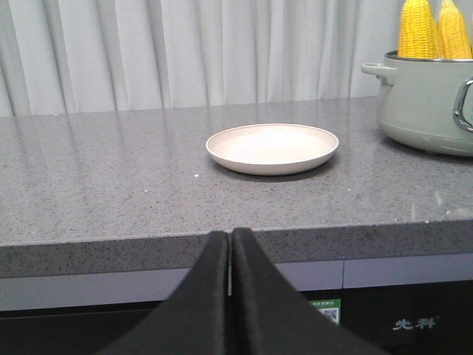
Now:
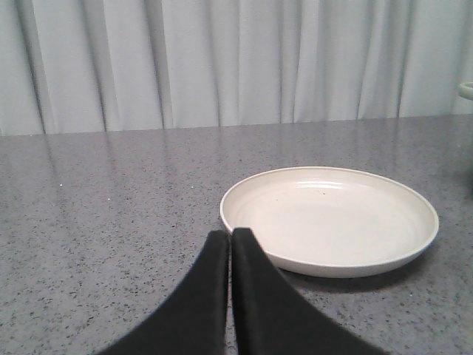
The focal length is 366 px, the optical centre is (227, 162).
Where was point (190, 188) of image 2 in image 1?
[185, 142]
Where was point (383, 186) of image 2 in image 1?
[314, 133]
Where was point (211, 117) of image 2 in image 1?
[201, 100]
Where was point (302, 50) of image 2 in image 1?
[272, 45]
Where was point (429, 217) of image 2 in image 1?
[334, 143]
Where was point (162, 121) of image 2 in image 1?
[162, 103]
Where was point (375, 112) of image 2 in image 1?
[330, 94]
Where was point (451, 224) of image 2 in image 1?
[354, 153]
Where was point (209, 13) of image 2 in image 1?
[198, 16]
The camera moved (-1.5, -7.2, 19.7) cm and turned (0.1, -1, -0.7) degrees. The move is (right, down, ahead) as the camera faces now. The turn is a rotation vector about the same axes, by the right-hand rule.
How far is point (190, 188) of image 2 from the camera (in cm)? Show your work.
In image 1: (185, 142)
Lens distortion: small
Corrected for the turn = (185, 142) rotated by (-0.1, 1, 0.7) degrees = (192, 142)
Parallax in y = 142 - 188 = -46 px
Pixels from centre = 142 - 162 = -20 px
Depth = (focal length * move down - pixels from centre * move ahead) / parallax = (366 * (-7.2) - (-20) * 19.7) / (-46) = (-2635.2 - (-394)) / (-46) = -2241.2 / (-46) = 48.7 cm
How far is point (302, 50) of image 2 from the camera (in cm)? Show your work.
In image 1: (272, 45)
Lens distortion: small
Corrected for the turn = (272, 45) rotated by (-0.1, 1, 0.7) degrees = (280, 46)
Parallax in x = 280 - 302 = -22 px
Pixels from centre = 280 - 227 = 53 px
Depth = (focal length * move right - pixels from centre * move ahead) / parallax = (366 * (-1.5) - 53 * 19.7) / (-22) = (-549 - 1044.1) / (-22) = -1593.1 / (-22) = 72.4 cm
